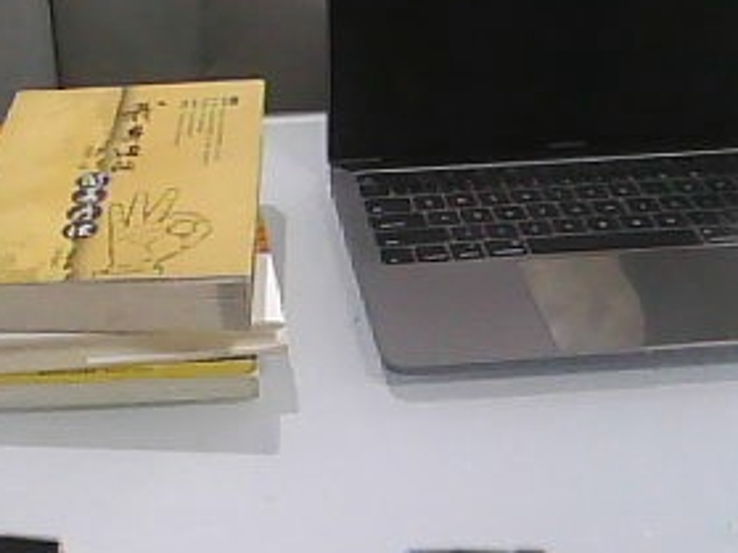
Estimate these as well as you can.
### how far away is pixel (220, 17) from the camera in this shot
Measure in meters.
Approx. 1.069 meters

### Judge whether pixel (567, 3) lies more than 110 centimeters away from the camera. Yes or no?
No

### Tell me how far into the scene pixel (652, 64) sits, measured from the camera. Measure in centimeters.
Approx. 79.6 centimeters

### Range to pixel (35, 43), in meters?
Approx. 1.068 meters

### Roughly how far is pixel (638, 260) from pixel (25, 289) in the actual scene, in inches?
Approx. 12.8 inches

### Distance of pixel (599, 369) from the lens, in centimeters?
Approx. 63.8 centimeters

